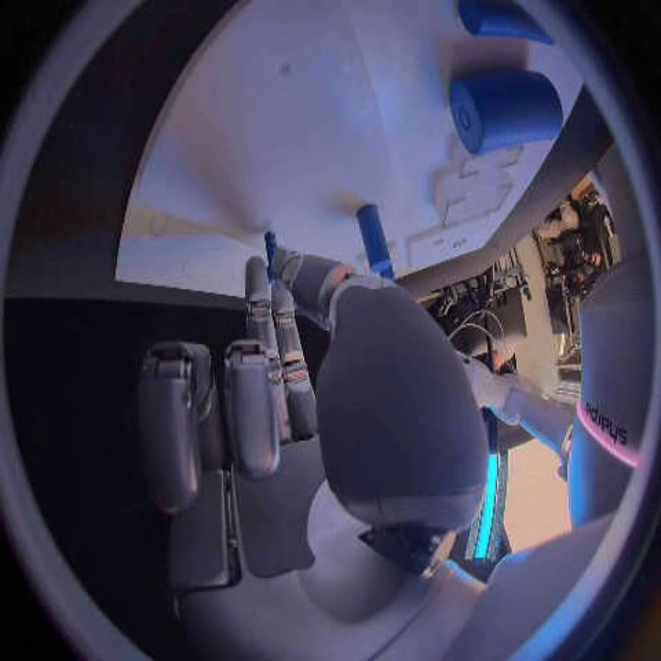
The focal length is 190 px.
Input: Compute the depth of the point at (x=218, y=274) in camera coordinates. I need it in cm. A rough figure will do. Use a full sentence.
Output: From where the picture was taken, the point at (x=218, y=274) is about 18 centimeters away.
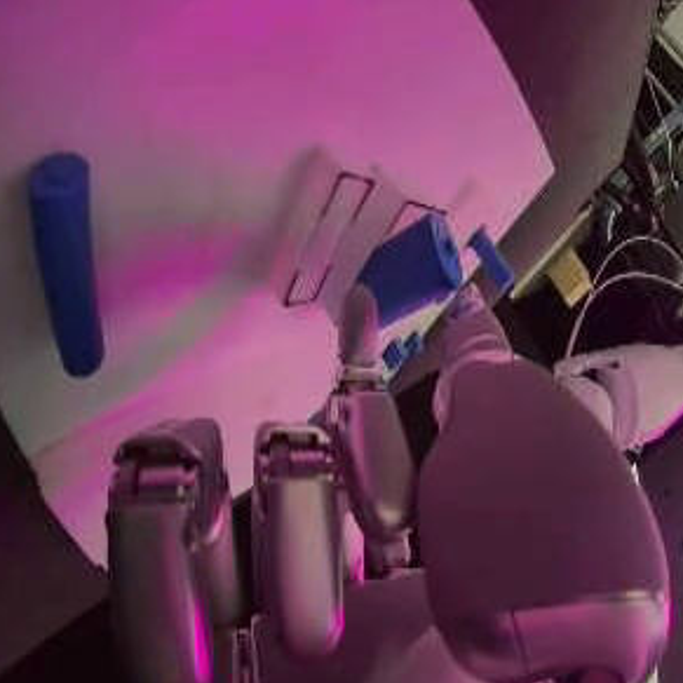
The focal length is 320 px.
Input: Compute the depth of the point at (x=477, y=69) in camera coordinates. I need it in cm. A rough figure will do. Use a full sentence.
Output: From where the picture was taken, the point at (x=477, y=69) is about 11 centimeters away.
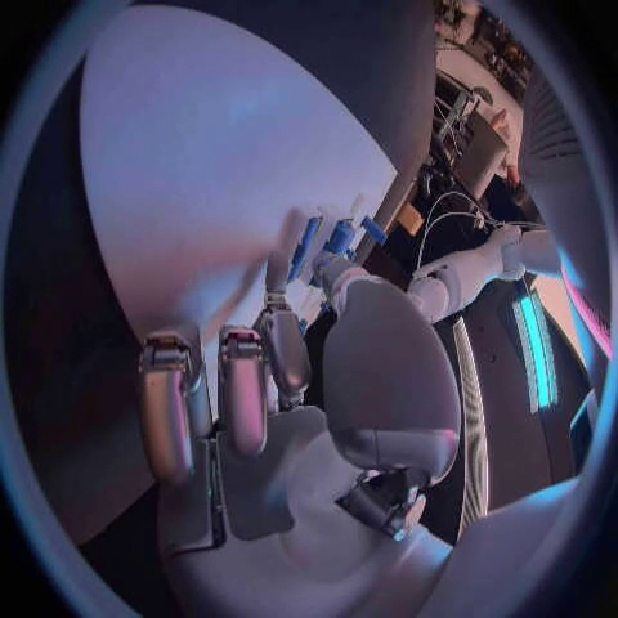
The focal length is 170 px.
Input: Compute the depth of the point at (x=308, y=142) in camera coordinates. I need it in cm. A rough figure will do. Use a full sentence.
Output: From where the picture was taken, the point at (x=308, y=142) is about 8 centimeters away.
